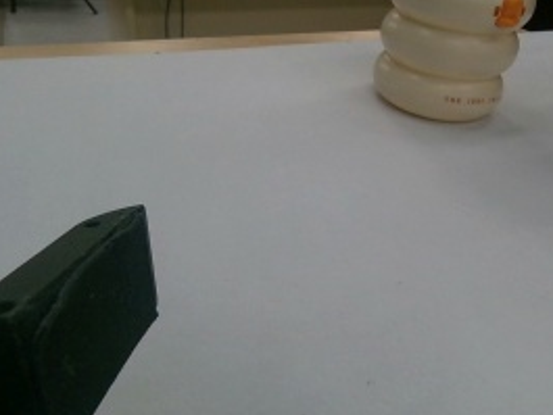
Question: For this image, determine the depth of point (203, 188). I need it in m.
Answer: 0.245 m.

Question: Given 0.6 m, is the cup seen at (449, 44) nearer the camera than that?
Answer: Yes.

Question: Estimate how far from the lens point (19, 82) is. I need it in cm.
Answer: 33.5 cm.

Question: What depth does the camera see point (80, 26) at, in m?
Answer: 2.667 m.

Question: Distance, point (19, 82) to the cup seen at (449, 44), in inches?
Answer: 11.7 in.

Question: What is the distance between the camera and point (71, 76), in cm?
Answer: 35.3 cm.

